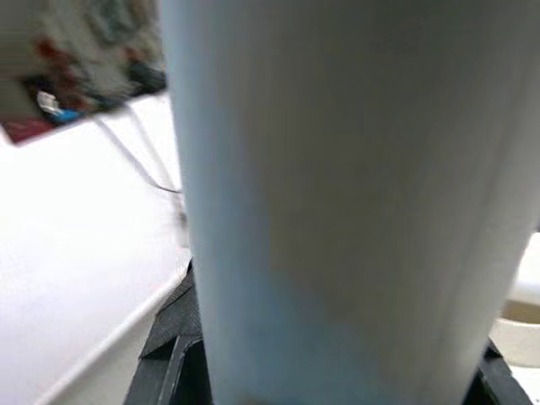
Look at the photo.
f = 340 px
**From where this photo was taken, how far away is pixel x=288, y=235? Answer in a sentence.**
The distance between the lens and pixel x=288, y=235 is 2 inches.

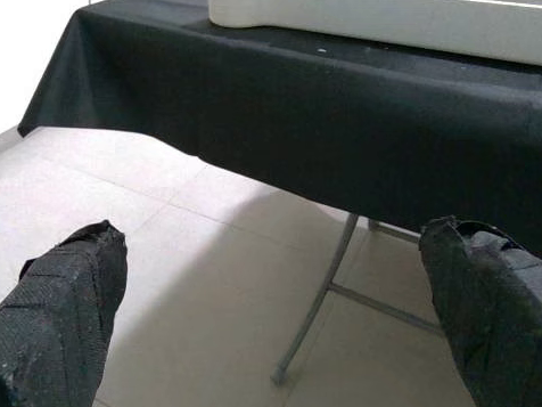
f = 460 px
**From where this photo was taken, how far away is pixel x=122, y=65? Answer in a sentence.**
The distance between the lens and pixel x=122, y=65 is 16 inches.

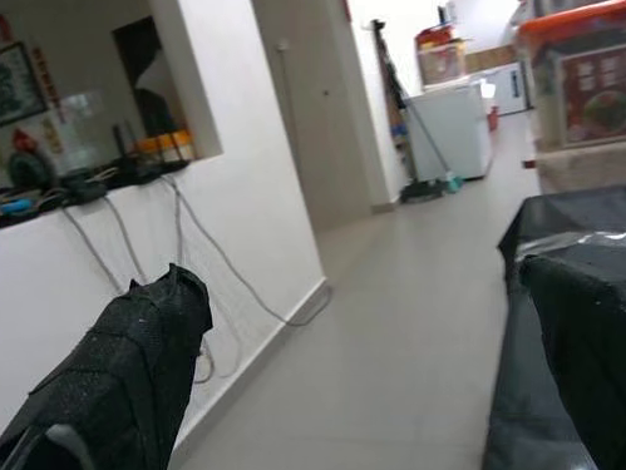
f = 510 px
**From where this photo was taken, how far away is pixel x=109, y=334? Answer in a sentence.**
The distance between the lens and pixel x=109, y=334 is 3 inches.

